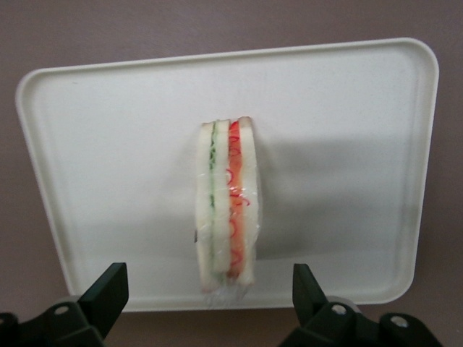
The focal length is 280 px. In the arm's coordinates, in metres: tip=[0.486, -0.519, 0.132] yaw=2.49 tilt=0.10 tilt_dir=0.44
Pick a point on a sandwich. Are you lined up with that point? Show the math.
Sandwich: at (226, 206)
Spot straight below the gripper: (218, 238)
Offset right in the picture ≈ 0.005 m
Offset up in the picture ≈ 0.023 m
Picture right, in the arm's axes = (cos(yaw), sin(yaw)) = (cos(2.49), sin(2.49)) = (-0.795, 0.606)
Picture up, in the arm's axes = (-sin(yaw), cos(yaw)) = (-0.606, -0.795)
Move = offset right · picture right + offset up · picture up = 0.005 · (-0.795, 0.606) + 0.023 · (-0.606, -0.795) = (-0.018, -0.015) m
New position = tip + move = (0.486, -0.519) + (-0.018, -0.015) = (0.468, -0.534) m
Distance to move = √((-0.018)² + (-0.015)²) = 0.023 m
Lined up (within 0.02 m)? 0.023 ≥ 0.02, so no
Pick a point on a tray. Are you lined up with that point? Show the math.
Tray: at (109, 144)
Spot straight below the gripper: (218, 238)
Offset right in the picture ≈ -0.116 m
Offset up in the picture ≈ 0.053 m
Picture right, in the arm's axes = (cos(yaw), sin(yaw)) = (cos(2.49), sin(2.49)) = (-0.795, 0.606)
Picture up, in the arm's axes = (-sin(yaw), cos(yaw)) = (-0.606, -0.795)
Move = offset right · picture right + offset up · picture up = -0.116 · (-0.795, 0.606) + 0.053 · (-0.606, -0.795) = (0.060, -0.112) m
New position = tip + move = (0.486, -0.519) + (0.060, -0.112) = (0.546, -0.631) m
Distance to move = √(0.060² + (-0.112)²) = 0.127 m
Lined up (within 0.02 m)? 0.127 ≥ 0.02, so no
